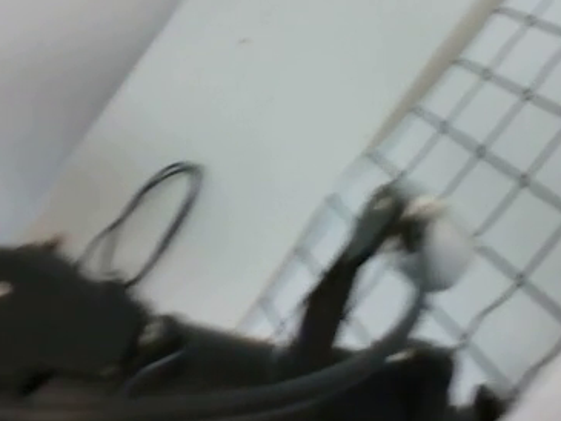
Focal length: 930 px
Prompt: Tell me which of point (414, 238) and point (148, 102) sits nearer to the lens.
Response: It's point (414, 238).

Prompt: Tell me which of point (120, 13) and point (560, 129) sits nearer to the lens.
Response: It's point (560, 129).

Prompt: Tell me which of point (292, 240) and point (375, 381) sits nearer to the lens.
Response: It's point (375, 381).

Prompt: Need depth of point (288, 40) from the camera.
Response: About 88.2cm from the camera.

